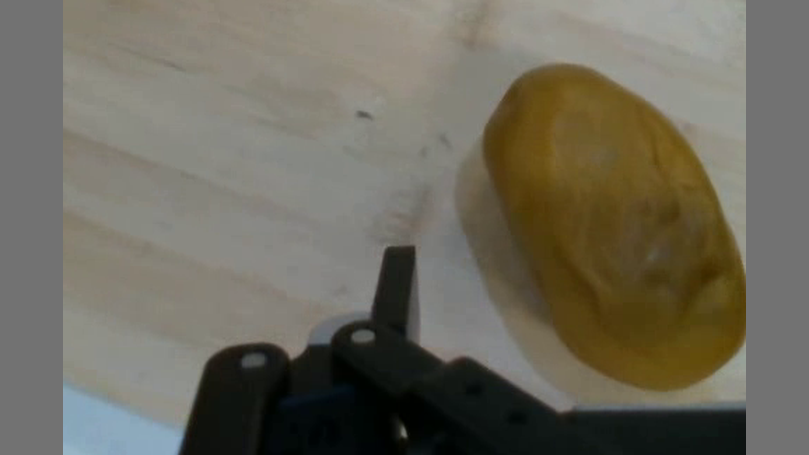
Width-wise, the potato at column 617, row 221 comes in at 5.2 cm.
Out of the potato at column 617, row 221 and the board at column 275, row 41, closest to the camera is the potato.
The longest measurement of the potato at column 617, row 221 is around 9.3 cm.
